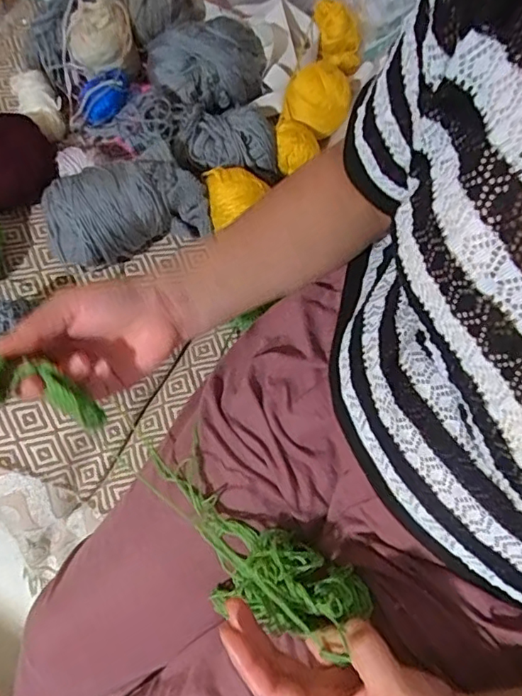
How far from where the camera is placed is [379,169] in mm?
362

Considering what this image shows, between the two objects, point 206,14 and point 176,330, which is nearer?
point 176,330

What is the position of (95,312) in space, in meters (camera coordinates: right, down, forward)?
(-0.103, -0.022, 0.340)

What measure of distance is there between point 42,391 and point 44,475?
21.5 centimetres

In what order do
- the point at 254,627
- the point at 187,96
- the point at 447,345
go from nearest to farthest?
the point at 447,345, the point at 254,627, the point at 187,96

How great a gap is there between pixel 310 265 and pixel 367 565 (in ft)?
0.720

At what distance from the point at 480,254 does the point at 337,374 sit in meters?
0.180

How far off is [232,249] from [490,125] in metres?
0.190

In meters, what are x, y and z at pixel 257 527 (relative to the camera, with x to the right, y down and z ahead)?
(-0.003, 0.135, 0.412)

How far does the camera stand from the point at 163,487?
0.433m

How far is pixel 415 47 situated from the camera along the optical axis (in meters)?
0.300

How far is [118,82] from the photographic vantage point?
588 mm

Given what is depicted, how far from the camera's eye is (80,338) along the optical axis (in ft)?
1.152

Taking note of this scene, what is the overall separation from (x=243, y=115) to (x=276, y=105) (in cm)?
7.5

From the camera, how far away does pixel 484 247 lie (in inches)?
9.92

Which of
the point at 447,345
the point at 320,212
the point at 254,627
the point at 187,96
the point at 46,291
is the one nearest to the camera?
the point at 447,345

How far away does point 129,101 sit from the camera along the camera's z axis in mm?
595

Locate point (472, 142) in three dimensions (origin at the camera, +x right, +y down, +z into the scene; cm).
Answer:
(9.8, -9.5, 25.3)

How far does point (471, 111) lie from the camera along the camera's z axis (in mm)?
254

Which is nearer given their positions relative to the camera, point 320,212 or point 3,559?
point 320,212

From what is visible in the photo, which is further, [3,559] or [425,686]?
[3,559]

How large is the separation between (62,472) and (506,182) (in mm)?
437

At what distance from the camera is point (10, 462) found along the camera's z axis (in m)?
0.493
